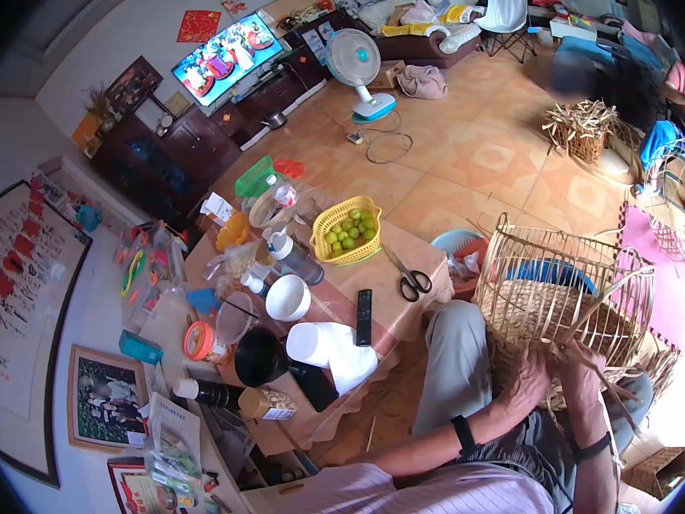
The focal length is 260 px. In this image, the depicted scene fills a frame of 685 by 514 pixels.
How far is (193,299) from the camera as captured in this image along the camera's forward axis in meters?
0.891

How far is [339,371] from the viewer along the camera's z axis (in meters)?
0.560

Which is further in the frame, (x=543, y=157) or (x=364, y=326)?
(x=543, y=157)

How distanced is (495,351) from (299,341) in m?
0.417

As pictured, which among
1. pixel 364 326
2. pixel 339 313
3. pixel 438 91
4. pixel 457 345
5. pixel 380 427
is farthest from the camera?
pixel 438 91

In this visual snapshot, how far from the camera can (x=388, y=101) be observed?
4.188ft

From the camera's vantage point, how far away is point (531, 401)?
29.6cm

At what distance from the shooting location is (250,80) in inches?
103.04

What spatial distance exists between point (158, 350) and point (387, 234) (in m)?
0.928

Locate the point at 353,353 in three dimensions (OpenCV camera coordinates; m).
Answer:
(0.025, 0.221, 0.577)

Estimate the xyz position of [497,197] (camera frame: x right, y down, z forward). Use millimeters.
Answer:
(747, -292, 1087)

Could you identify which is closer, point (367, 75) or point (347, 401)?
point (347, 401)

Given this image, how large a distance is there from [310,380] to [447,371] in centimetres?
33.9

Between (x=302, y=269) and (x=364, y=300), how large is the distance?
198mm

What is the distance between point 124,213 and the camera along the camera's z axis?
5.805 ft

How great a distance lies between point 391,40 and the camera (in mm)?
1671

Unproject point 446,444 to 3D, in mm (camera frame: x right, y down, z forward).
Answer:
(158, 285, 302)

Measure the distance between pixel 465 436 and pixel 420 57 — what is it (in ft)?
8.093

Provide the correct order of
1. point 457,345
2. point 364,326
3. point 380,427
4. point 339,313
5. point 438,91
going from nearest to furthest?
point 457,345 < point 364,326 < point 339,313 < point 380,427 < point 438,91

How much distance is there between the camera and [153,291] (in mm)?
1062

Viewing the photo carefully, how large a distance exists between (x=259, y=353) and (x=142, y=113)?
2.933 metres

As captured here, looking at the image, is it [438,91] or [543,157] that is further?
[438,91]

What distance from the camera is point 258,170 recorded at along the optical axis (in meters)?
1.227
